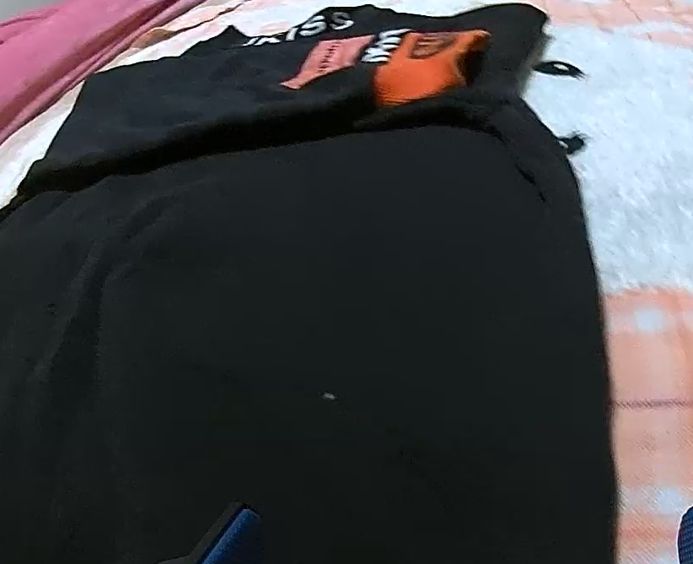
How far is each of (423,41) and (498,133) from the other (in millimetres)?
114

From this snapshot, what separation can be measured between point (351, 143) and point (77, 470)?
184 millimetres

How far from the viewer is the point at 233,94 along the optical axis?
1.071 feet

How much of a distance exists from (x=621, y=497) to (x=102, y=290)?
0.688 ft

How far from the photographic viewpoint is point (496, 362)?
13.9cm

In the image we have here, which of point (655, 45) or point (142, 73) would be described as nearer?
point (655, 45)

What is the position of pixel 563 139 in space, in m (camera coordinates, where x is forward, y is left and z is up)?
(0.221, -0.097, 0.069)

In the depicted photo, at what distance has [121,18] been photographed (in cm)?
77.2

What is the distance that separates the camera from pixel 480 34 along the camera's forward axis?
278 millimetres

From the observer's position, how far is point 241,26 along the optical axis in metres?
0.571

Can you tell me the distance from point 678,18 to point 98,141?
0.475m

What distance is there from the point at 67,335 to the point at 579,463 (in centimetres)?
20.0

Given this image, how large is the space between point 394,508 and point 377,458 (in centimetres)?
1.5

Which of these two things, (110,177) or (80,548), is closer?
(80,548)

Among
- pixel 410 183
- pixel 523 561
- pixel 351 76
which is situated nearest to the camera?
pixel 523 561

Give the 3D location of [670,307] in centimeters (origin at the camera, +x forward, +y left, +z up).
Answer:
(14.3, -10.3, -0.5)

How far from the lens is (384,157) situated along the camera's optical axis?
228 mm

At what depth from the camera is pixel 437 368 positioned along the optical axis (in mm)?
143

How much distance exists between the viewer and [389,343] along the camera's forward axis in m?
0.154

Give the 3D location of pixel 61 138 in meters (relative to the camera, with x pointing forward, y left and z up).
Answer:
(0.389, 0.250, 0.129)

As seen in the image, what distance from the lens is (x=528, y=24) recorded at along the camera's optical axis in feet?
1.021

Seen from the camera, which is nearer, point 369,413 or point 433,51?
point 369,413

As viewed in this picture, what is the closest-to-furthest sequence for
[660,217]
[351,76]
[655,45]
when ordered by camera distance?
1. [660,217]
2. [351,76]
3. [655,45]
